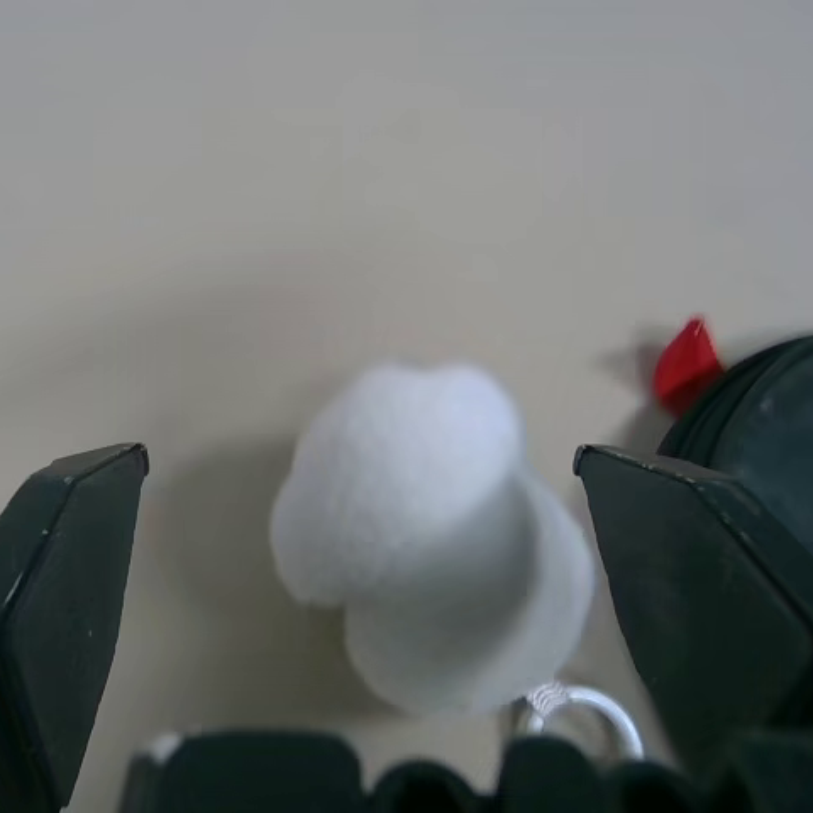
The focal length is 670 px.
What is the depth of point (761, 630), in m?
0.063
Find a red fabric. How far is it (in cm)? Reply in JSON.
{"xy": [688, 365], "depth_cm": 16.4}
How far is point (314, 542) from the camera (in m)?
0.113
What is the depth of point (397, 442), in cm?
10.5
